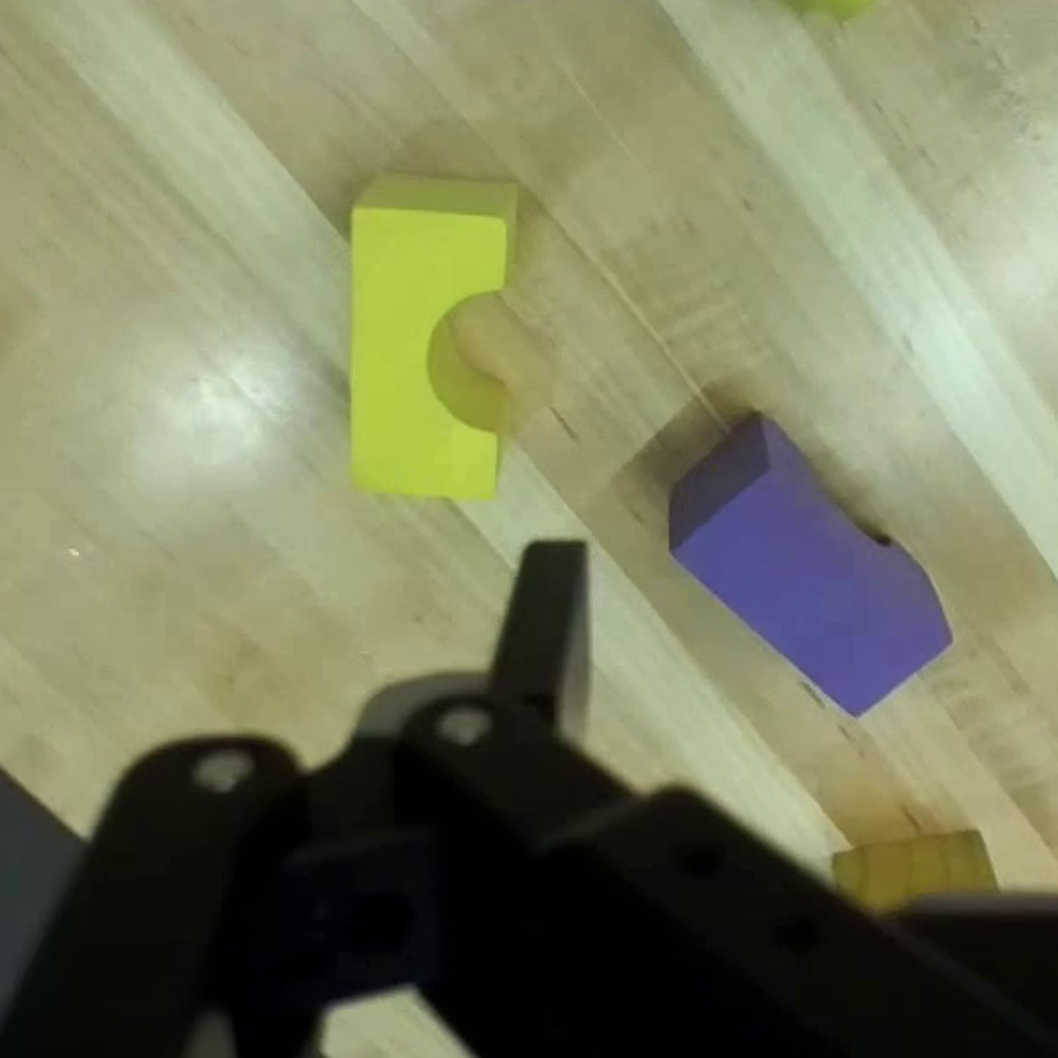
breadth of the purple block = 4 cm
the purple block maximum length = 8 cm
